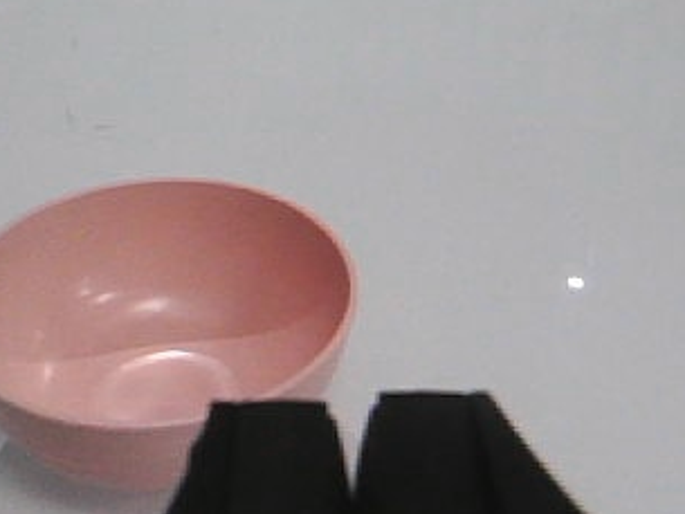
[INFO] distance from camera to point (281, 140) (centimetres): 56.7
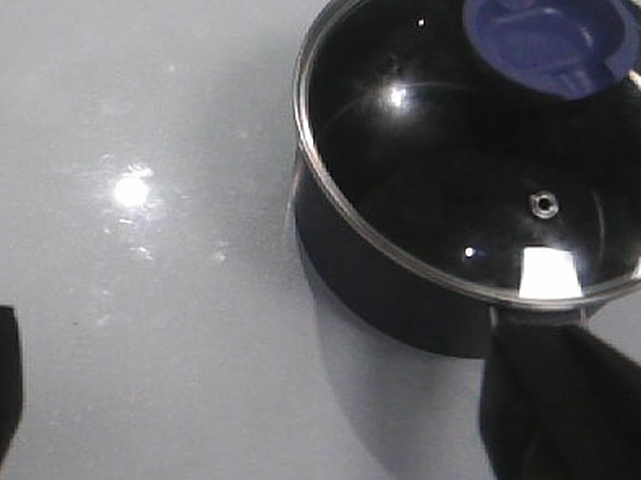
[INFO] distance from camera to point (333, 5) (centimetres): 33.9
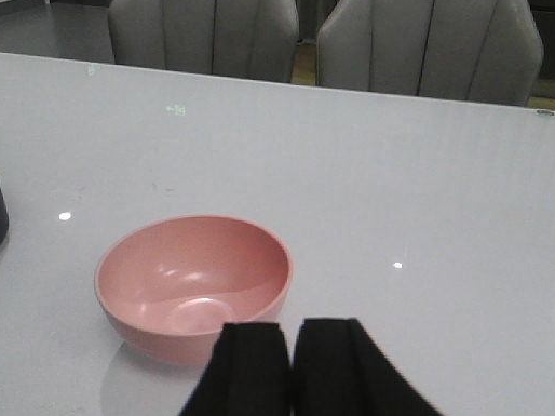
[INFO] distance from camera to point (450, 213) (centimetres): 55.0
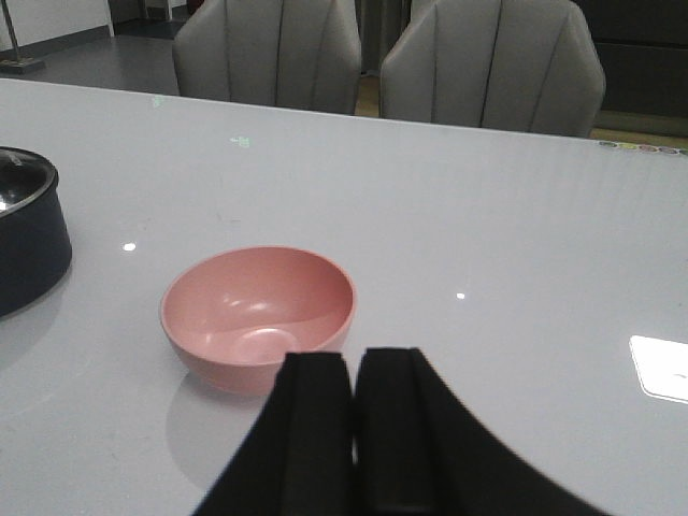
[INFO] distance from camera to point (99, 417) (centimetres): 35.0
